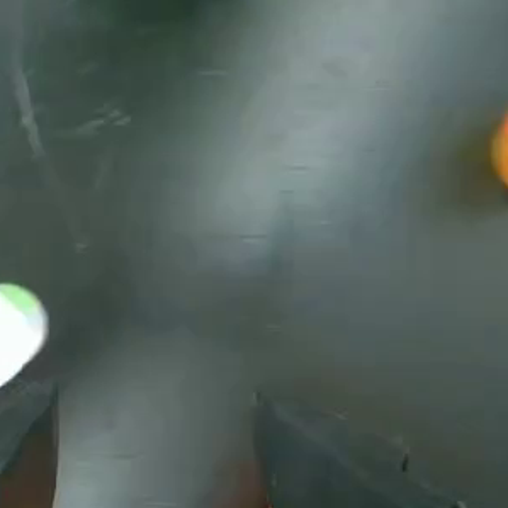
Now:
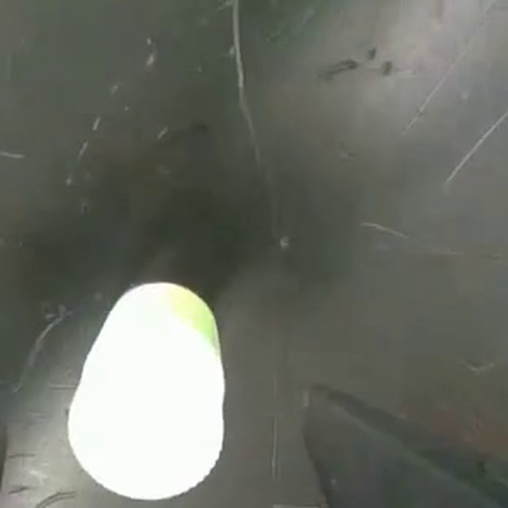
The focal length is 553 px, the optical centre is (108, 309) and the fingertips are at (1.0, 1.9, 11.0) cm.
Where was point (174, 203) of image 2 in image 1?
[2, 227]
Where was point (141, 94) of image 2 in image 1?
out of view
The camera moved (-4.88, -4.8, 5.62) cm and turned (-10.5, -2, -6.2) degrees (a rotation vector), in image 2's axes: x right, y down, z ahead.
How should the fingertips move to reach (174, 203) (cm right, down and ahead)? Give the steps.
In image 1: (2, 227)
Lens distortion: small
With the camera's turn undone = (2, 227) rotated by (10.5, 2, 6.2) degrees = (33, 110)
Parallax in x = 33 - 174 = -141 px
Pixels from centre = 33 - 108 = -75 px
Depth = (focal length * move right - pixels from centre * move ahead) / parallax = (553 * (-4.88) - (-75) * 5.62) / (-141) = (-2698.64 - (-421.5)) / (-141) = -2277.14 / (-141) = 16.1 cm
Right of the camera = (x - centre x) * depth / focal length = (174 - 108) * 16.1 / 553 = 1.9 cm
Down from the camera = (y - centre y) * depth / focal length = (203 - 309) * 16.1 / 553 = -3.1 cm
Offset = (right, down, depth) - fingertips = (1.9, -3.1, 16.1) - (1.0, 1.9, 11.0) = (0.9, -5.0, 5.1) cm
Would the fingertips close on that exact spot? no
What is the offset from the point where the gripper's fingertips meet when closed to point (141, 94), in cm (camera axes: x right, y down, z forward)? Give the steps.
In image 1: out of view, so can't triangulate
Depth by eye: about 15.6 cm
Right of the camera = (x - centre x) * depth / focal length = (141 - 108) * 15.6 / 553 = 0.9 cm
Down from the camera = (y - centre y) * depth / focal length = (94 - 309) * 15.6 / 553 = -6.1 cm
Offset = (right, down, depth) - fingertips = (0.9, -6.1, 15.6) - (1.0, 1.9, 11.0) = (-0.1, -8.0, 4.6) cm
Would the fingertips close on that exact spot? no
